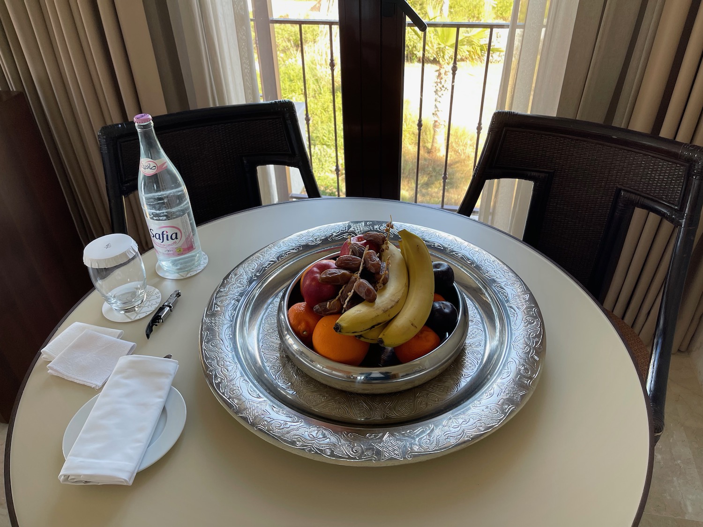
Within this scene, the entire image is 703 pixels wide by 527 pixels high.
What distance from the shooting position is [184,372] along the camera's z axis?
78 centimetres

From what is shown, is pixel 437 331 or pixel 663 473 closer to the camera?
pixel 437 331

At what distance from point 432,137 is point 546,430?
2008 millimetres

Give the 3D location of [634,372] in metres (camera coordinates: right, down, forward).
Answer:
(0.43, 0.16, 0.75)

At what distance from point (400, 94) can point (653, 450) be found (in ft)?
4.59

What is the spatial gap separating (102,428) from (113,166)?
781 millimetres

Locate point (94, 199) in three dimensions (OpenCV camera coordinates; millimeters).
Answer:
(-1068, -267, 2070)

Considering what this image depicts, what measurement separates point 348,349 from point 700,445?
4.73ft

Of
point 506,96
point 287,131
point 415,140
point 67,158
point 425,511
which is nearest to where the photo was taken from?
point 425,511

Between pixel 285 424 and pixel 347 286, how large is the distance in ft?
0.67

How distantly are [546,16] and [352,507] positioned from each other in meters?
1.47

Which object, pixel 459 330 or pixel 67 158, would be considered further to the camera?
pixel 67 158

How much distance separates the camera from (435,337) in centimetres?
72

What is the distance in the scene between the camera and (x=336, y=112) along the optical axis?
2506 millimetres

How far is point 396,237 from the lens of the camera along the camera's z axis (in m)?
1.04

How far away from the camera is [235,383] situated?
2.32 ft

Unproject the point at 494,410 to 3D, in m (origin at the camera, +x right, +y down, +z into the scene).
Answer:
(0.19, 0.19, 0.66)

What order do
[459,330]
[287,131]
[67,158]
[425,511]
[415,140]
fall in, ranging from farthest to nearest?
[415,140] > [67,158] > [287,131] > [459,330] > [425,511]

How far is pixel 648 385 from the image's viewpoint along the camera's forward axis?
2.95 ft

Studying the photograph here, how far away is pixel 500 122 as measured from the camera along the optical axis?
1265 millimetres

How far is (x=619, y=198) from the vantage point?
1160mm

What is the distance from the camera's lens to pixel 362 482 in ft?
2.06

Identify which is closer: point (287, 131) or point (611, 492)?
point (611, 492)
